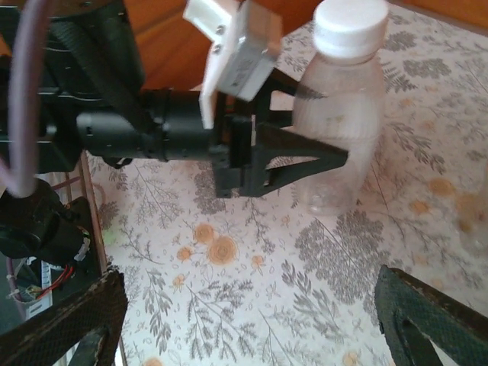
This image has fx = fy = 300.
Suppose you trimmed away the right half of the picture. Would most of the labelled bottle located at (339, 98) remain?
No

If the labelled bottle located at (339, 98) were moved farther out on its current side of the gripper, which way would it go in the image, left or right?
Right

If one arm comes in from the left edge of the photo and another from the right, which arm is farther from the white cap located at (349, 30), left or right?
Left

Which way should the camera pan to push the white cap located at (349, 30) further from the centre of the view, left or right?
Left

